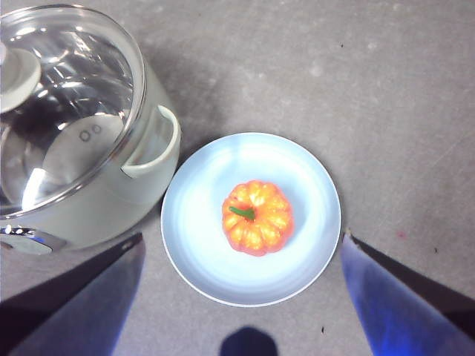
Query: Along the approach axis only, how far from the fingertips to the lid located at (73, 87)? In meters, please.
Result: 0.317 m
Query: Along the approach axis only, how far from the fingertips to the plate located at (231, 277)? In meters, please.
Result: 0.188 m
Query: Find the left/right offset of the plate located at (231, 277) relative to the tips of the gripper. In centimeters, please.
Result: 1.2 cm to the left
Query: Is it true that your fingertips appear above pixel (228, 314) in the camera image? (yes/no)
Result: yes
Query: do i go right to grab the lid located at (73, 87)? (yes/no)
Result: no
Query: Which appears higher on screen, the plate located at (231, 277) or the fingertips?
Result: the fingertips
